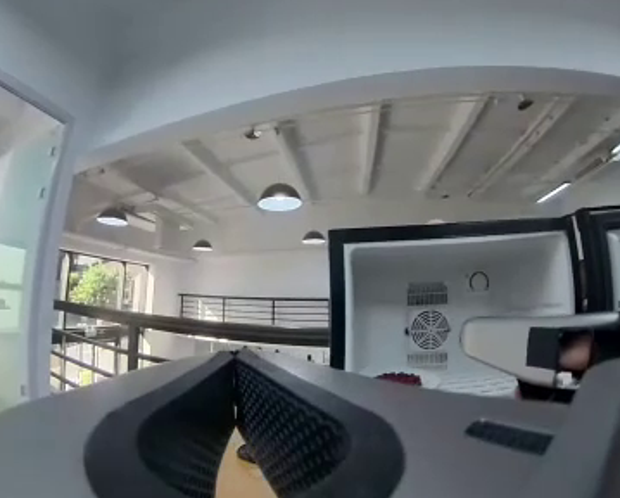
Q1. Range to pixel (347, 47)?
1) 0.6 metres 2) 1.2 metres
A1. 2

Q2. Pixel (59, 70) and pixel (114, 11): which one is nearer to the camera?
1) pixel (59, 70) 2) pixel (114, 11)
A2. 1

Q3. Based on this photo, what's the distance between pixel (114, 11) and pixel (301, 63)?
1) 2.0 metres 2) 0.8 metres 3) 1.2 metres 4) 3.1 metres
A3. 1

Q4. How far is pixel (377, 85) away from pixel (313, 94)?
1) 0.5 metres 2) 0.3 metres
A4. 2

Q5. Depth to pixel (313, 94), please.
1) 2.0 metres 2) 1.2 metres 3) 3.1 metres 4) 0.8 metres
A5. 2

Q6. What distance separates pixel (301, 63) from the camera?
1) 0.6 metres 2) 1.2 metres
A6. 2

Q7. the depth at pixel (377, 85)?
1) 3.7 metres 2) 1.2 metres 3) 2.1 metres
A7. 2

